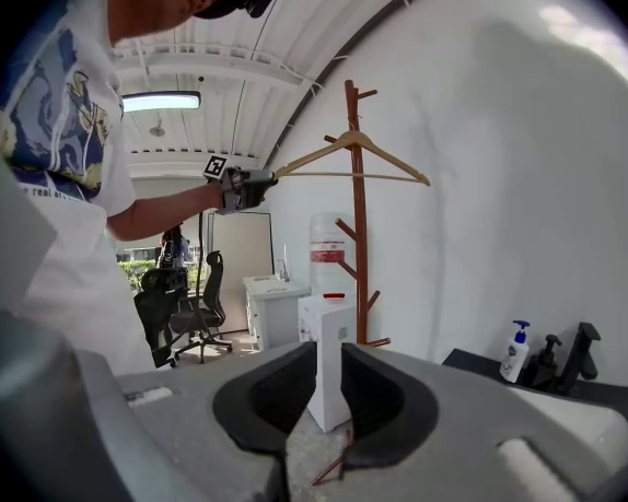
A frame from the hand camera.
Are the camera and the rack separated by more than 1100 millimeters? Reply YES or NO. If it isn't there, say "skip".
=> NO.
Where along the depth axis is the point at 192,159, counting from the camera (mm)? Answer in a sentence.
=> It's about 2418 millimeters away.
